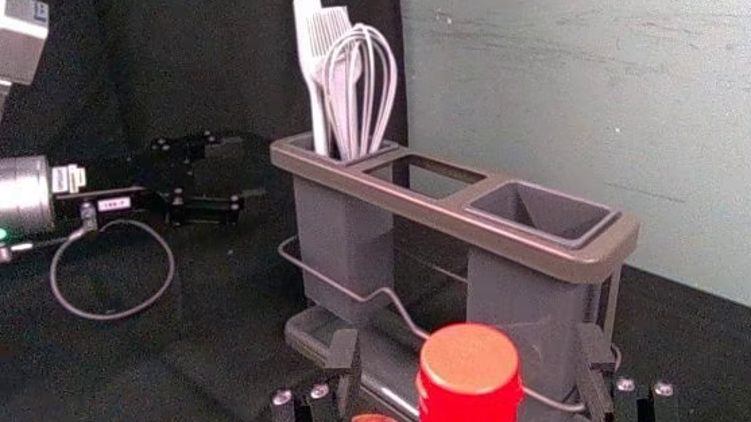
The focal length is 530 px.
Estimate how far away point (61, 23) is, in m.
0.70
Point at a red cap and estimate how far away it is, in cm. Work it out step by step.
Pixel: (468, 379)
Edge pixels: (417, 386), (522, 386)
Apparent span = 522 − 417 = 105 px
Actual span ≈ 3.0 cm
Depth = focal length × actual span ÷ apparent span = 530 × 3.0 ÷ 105 = 15.1 cm
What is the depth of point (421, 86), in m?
1.01
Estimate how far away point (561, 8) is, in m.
0.79
